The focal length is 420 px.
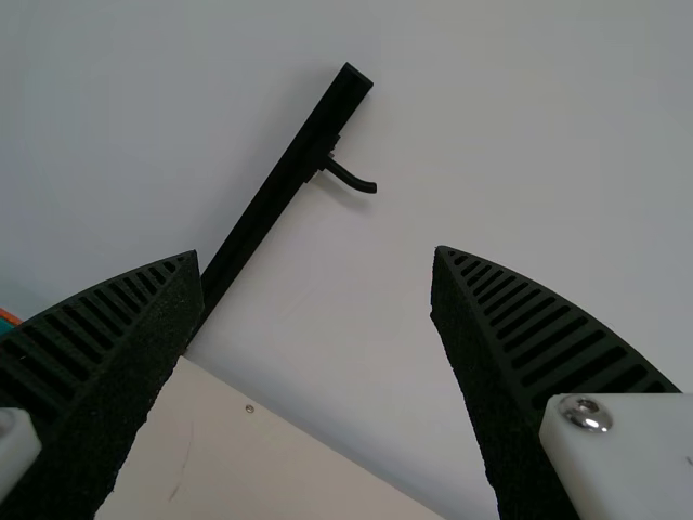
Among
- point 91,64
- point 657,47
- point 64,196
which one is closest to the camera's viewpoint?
point 657,47

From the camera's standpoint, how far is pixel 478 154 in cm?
54.2

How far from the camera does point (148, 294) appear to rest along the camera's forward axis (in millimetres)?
101

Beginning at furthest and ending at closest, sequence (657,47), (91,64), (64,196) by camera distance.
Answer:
(64,196) → (91,64) → (657,47)

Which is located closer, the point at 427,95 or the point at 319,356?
the point at 427,95

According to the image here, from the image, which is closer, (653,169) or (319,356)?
(653,169)

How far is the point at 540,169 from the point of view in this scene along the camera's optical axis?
0.542 meters

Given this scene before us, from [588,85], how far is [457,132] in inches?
6.39

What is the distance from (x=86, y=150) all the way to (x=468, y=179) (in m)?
0.517

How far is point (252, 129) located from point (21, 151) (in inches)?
12.93

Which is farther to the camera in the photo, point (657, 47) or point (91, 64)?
point (91, 64)

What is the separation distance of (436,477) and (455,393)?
0.576ft

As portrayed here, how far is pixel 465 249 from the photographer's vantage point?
0.588 meters

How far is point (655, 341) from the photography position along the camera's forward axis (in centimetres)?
60.8

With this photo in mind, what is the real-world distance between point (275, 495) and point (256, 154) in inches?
17.29

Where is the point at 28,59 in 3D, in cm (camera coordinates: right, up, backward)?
(-40.7, 24.8, -53.6)

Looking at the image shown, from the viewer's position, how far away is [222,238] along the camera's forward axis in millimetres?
602

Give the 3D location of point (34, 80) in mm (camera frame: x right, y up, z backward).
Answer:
(-406, 224, -544)

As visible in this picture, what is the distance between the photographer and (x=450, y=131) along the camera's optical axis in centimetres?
53.5

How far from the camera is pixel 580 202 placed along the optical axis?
55.2 cm

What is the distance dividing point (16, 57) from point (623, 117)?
76.6 cm

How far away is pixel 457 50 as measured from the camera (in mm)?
503

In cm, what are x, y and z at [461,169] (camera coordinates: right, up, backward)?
(15.0, 10.9, -55.0)
